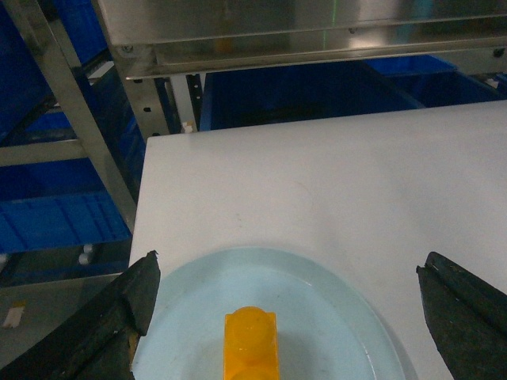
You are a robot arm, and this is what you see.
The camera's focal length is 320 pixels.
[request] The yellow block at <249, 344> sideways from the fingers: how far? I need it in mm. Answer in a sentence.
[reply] The side-to-side move that centers the gripper on the yellow block at <249, 344> is 14mm left.
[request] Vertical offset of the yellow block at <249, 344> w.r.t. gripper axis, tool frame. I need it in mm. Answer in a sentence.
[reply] Relative to where the jaws point in the wrist view, the yellow block at <249, 344> is 83mm down.
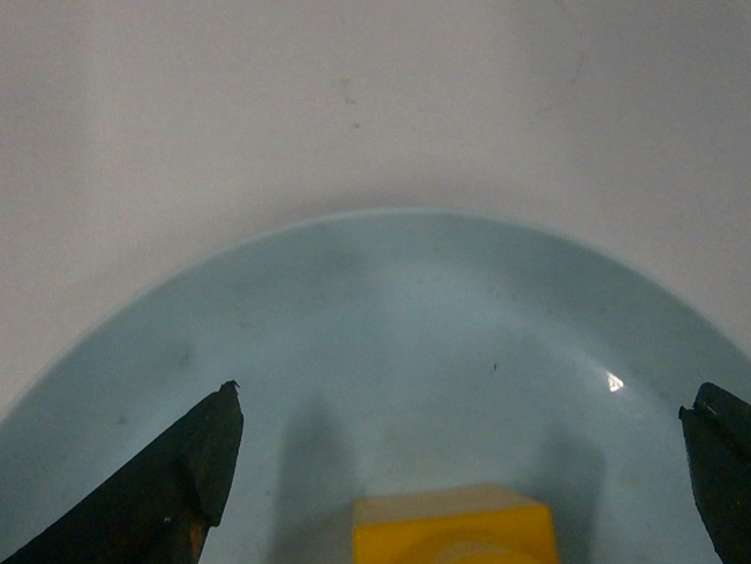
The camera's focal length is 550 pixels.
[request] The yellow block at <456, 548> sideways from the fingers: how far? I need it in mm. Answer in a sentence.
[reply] The side-to-side move that centers the gripper on the yellow block at <456, 548> is 3mm left.
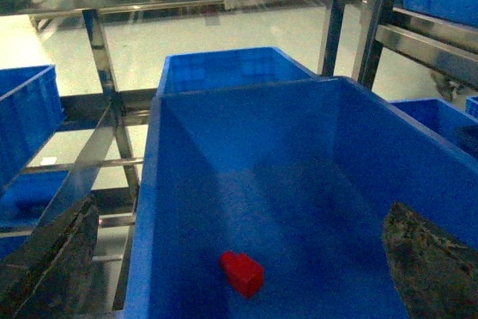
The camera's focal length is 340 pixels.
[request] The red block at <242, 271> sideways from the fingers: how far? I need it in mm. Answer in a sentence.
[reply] The side-to-side move that centers the gripper on the red block at <242, 271> is 31mm right.
